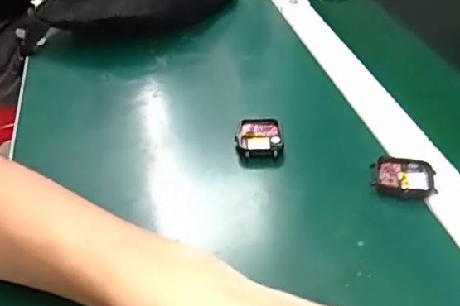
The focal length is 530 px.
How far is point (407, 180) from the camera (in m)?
0.39
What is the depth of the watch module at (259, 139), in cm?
44.0
